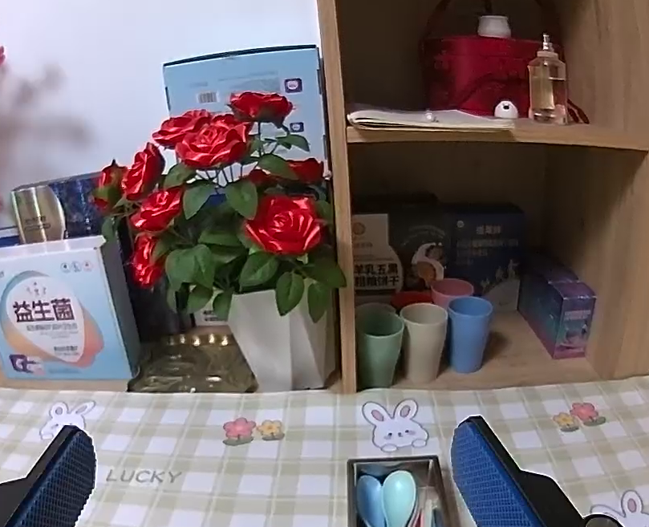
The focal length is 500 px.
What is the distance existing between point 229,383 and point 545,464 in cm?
47.6

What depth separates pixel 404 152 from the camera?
891mm

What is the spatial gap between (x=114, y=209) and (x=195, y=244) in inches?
6.94

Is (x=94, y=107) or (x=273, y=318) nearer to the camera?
(x=273, y=318)

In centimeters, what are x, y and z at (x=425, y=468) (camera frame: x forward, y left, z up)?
(47.8, -10.9, -20.9)

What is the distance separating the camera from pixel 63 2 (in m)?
0.806

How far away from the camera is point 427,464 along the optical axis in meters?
0.478

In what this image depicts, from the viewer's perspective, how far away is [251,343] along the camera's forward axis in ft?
2.165

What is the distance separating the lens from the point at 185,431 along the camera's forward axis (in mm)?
594

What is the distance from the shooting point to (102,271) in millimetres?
695

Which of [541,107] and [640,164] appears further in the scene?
[541,107]

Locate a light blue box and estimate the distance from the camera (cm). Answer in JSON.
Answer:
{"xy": [55, 316], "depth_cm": 72.0}

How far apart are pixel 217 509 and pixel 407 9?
818 mm

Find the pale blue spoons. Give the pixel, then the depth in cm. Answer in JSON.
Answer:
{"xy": [395, 525], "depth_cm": 41.7}

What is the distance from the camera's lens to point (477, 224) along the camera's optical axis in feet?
2.834

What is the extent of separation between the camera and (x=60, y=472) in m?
0.085

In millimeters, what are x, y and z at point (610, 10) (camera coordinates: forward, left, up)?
(560, -419, 368)

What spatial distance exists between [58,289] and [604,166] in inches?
34.35

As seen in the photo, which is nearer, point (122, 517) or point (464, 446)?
point (464, 446)
